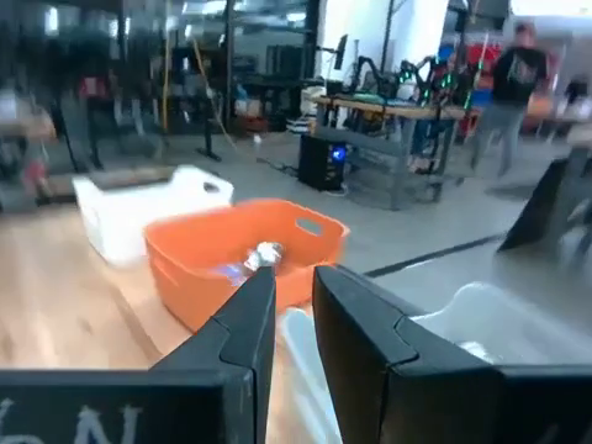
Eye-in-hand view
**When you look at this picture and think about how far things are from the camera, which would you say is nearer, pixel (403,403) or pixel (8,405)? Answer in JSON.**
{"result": "pixel (8,405)"}

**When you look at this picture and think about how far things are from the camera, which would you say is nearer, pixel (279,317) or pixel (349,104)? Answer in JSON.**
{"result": "pixel (279,317)"}

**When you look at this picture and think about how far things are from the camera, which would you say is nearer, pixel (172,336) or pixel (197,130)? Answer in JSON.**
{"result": "pixel (172,336)"}

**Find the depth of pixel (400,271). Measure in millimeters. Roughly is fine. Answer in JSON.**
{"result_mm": 2367}

